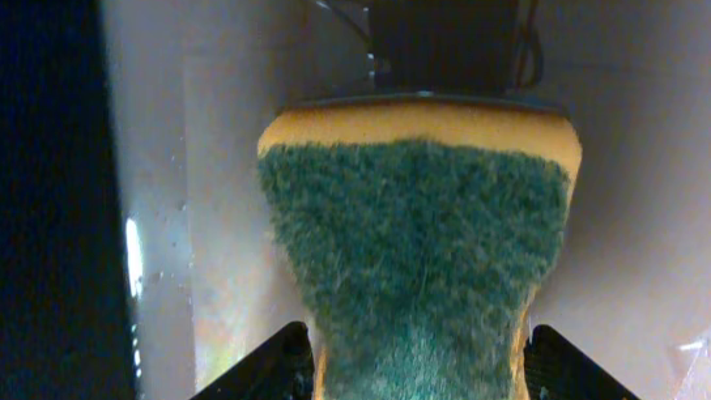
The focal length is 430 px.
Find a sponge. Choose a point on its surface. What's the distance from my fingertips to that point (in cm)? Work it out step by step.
Where the fingertips would meet: at (415, 345), depth ≈ 9.5 cm
Sponge: at (417, 187), depth ≈ 6.7 cm
Forward = object depth - fingertip depth = 6.7 - 9.5 = -2.8 cm
Right of the fingertips ≈ 0.1 cm
Down from the fingertips ≈ -3.5 cm
Distance = sqrt(forward^2 + right^2 + down^2) = sqrt((-2.8)^2 + 0.1^2 + (-3.5)^2) = 4.5 cm
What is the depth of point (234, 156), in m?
0.09
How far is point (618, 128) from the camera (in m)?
0.09
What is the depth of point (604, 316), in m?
0.10
